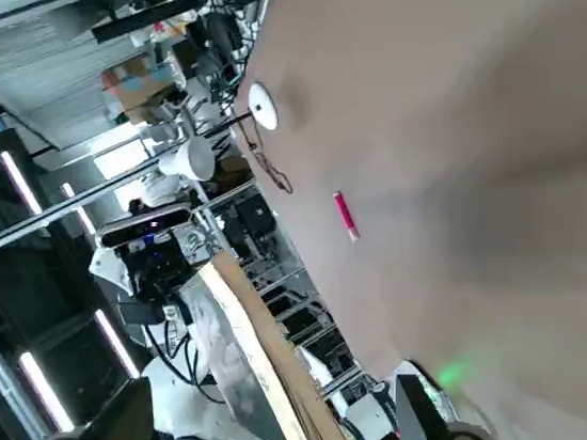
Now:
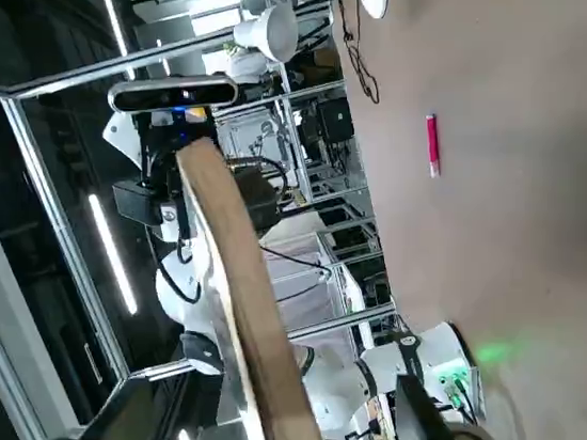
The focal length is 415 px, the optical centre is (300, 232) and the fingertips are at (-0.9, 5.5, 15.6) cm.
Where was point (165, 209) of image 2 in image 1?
[167, 308]
